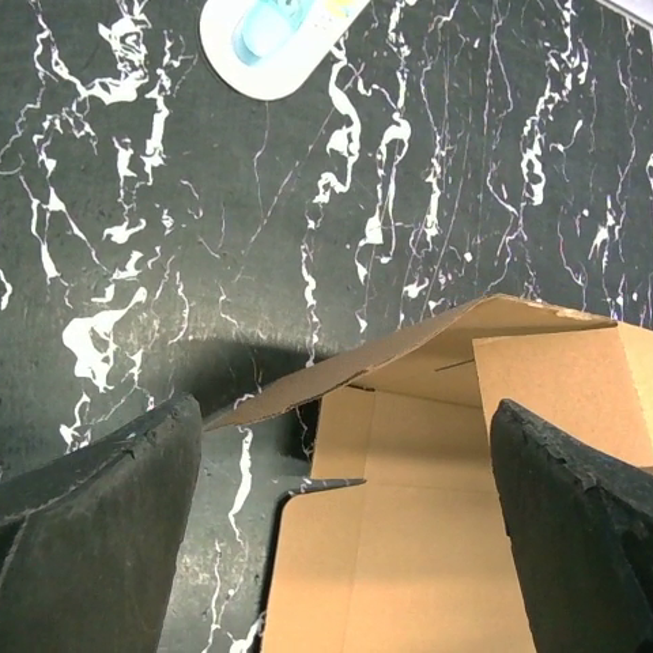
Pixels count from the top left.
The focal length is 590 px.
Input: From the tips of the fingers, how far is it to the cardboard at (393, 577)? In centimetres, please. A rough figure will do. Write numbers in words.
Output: Twenty-seven centimetres.
